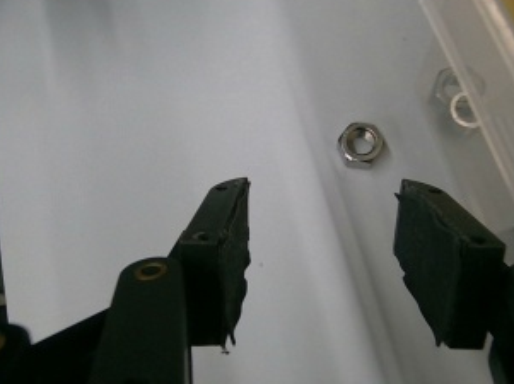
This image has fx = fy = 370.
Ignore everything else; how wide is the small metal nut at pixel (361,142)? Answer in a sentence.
It measures about 0.022m.
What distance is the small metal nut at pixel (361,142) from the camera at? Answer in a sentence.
It's about 0.197m away.
